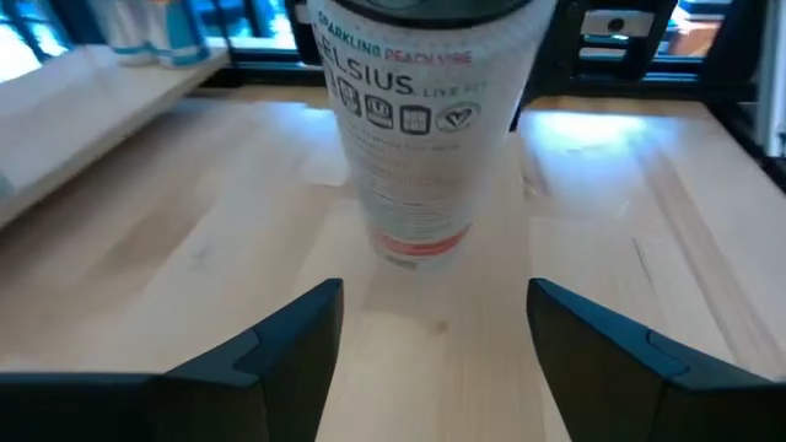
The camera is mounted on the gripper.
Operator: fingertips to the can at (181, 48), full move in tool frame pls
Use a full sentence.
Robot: In the end effector's own frame, reaching the can at (181, 48) takes a move of 22.5 centimetres left, 8.7 centimetres up and 32.9 centimetres forward.
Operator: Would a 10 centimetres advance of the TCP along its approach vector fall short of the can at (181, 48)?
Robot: Yes
